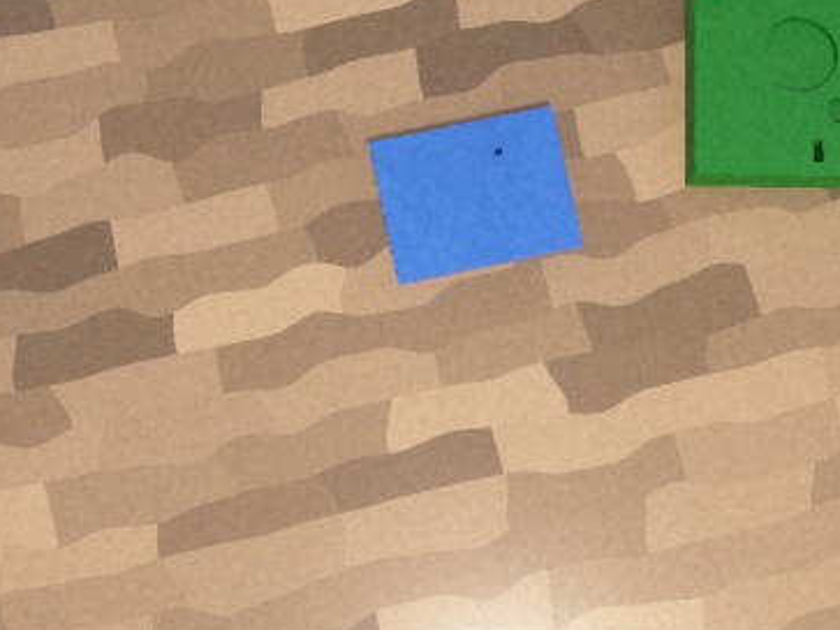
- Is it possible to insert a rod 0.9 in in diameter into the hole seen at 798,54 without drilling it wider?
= Yes.
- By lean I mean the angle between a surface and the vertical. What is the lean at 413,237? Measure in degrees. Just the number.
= 90
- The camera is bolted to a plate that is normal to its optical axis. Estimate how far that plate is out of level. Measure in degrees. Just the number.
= 9
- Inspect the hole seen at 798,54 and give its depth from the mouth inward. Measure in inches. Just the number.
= 0.2
